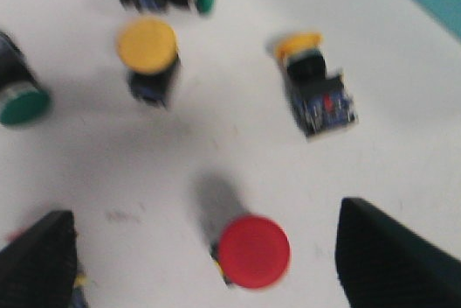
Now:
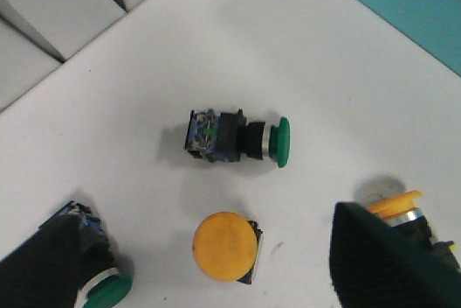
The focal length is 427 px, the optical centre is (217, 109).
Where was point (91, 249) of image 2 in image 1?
[8, 67]
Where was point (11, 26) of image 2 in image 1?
out of view
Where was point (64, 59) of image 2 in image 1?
out of view
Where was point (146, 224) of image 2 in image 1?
[69, 60]
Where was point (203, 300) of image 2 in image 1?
[120, 125]
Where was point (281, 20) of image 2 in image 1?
out of view
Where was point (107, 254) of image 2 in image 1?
[28, 74]
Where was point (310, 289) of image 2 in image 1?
[219, 118]
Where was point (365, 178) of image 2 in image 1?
[276, 34]
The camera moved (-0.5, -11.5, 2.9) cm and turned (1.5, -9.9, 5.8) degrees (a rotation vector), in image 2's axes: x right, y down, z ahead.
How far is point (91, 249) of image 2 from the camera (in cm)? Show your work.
In image 1: (8, 67)
Lens distortion: small
With the camera's turn undone = (8, 67) rotated by (-1.5, 9.9, -5.8) degrees = (91, 97)
Disparity in y = 97 − 249 = -152 px
Pixels from centre = 97 − 109 = -12 px
Depth = (focal length × move down − pixels from centre × move ahead) ÷ disparity = (427 × (-11.5) − (-12) × 2.9) ÷ (-152) = (-4910.5 − (-34.8)) ÷ (-152) = -4875.7 ÷ (-152) = 32.1 cm
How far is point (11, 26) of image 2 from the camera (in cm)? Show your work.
In image 1: out of view, so can't triangulate
Depth by eye ≈ 34.0 cm
